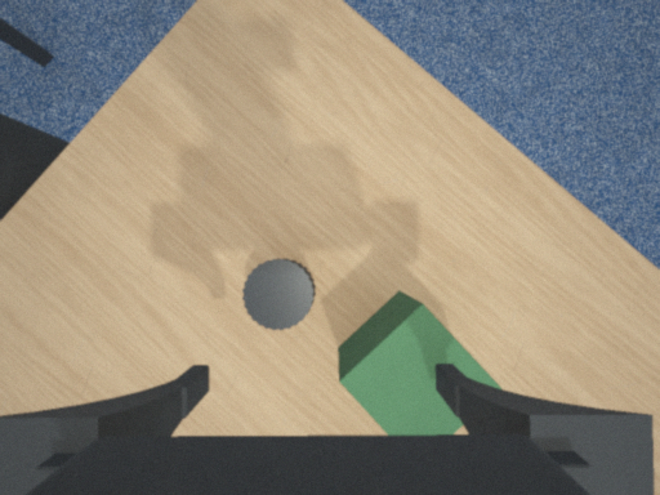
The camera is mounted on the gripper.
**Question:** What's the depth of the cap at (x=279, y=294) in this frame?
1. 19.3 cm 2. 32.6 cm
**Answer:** 1

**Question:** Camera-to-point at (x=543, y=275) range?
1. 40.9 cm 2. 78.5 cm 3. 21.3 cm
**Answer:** 3

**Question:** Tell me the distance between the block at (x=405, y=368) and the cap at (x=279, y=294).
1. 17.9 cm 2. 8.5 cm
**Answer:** 2

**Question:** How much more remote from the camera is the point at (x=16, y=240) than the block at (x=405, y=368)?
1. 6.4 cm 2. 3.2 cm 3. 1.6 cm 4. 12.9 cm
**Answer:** 1

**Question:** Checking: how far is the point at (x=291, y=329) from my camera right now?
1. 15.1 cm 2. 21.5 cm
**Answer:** 2

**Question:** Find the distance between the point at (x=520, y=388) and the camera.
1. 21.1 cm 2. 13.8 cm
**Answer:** 1

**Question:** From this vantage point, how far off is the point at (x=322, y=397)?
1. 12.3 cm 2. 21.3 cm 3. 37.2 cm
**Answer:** 2

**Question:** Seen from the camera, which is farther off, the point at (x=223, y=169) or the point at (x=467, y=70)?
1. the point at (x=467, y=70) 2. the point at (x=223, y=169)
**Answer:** 1

